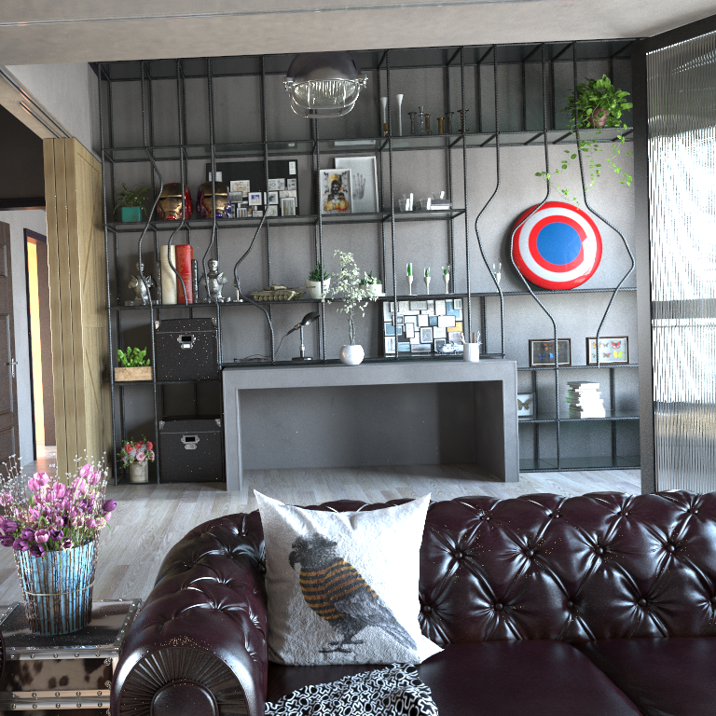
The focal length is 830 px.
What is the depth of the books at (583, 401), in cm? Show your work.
Edge pixels: (567, 401), (603, 401)
Actual size ≈ 28.8 cm
Apparent size = 603 − 567 = 36 px
Distance from the camera = focal length × actual size / apparent size = 830 × 28.8 / 36 = 664.0 cm
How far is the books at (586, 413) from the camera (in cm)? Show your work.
Edge pixels: (569, 413), (605, 412)
Actual size ≈ 28.5 cm
Apparent size = √((605 − 569)² + (413 − 412)²) = 36 px
Distance from the camera = focal length × actual size / apparent size = 830 × 28.5 / 36 = 657.1 cm
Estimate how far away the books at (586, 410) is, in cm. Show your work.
Edge pixels: (568, 410), (604, 407)
Actual size ≈ 27.9 cm
Apparent size = √((604 − 568)² + (410 − 407)²) = 36 px
Distance from the camera = focal length × actual size / apparent size = 830 × 27.9 / 36 = 643.2 cm
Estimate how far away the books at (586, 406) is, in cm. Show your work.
Edge pixels: (569, 407), (602, 403)
Actual size ≈ 26.4 cm
Apparent size = √((602 − 569)² + (407 − 403)²) = 33 px
Distance from the camera = focal length × actual size / apparent size = 830 × 26.4 / 33 = 664.0 cm
